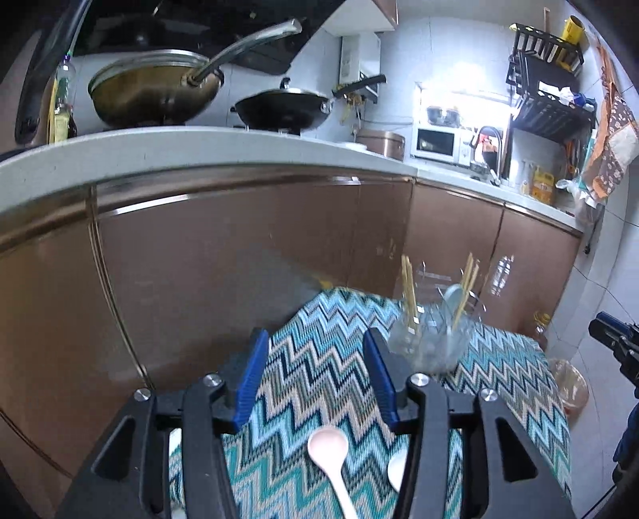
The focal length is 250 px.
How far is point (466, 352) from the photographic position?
41.1 cm

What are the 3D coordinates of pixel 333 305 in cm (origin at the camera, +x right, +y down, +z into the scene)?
(3.9, 8.3, 54.9)

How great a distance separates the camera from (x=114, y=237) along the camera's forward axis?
186 mm

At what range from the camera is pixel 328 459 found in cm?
22.0

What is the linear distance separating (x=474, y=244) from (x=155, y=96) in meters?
1.247

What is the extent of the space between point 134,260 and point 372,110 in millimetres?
1829

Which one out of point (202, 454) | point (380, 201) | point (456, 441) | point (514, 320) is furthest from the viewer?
point (514, 320)

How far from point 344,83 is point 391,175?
2.958 ft

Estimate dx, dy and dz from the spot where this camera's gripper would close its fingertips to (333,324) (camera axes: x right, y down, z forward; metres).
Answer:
(0.036, 0.079, 0.358)

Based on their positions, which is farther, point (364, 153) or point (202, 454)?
point (364, 153)

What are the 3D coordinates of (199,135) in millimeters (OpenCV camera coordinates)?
(-131, -150, 224)

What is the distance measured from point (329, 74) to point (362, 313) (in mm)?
1403

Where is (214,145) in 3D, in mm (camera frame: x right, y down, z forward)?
(-120, -146, 246)

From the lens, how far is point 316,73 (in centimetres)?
105.7

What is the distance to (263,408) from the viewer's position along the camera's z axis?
29.1 cm

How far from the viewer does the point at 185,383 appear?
31.8cm

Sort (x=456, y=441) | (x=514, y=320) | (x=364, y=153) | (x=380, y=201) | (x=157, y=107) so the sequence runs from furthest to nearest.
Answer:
(x=514, y=320) → (x=380, y=201) → (x=364, y=153) → (x=157, y=107) → (x=456, y=441)

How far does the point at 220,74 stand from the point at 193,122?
1.322 feet

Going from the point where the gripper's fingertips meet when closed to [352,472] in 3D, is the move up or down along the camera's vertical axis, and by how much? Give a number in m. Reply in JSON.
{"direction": "down", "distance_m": 0.204}

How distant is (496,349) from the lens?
16.11 inches

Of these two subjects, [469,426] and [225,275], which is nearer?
[469,426]

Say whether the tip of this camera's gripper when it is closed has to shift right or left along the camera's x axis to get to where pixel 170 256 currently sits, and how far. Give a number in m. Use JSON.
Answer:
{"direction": "left", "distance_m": 0.172}

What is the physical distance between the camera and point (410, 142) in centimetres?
144.7

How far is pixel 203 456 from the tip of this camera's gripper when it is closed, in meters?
0.092

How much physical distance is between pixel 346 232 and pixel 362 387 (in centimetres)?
38.6

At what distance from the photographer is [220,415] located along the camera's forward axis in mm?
63

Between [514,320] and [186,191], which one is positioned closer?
[186,191]
